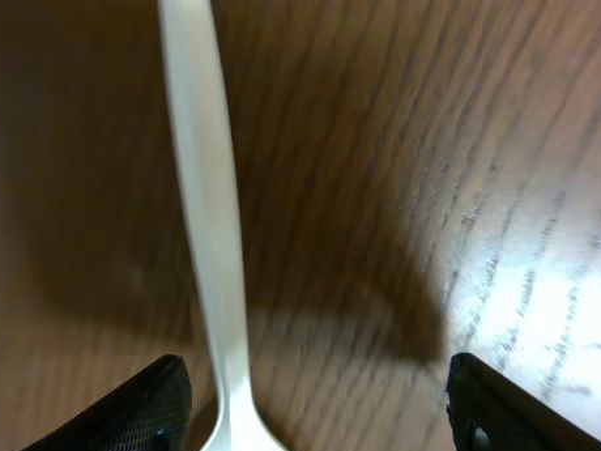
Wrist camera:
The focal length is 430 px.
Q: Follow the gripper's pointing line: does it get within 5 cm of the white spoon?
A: yes
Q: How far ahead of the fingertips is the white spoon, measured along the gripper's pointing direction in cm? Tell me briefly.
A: The white spoon is 0.6 cm ahead.
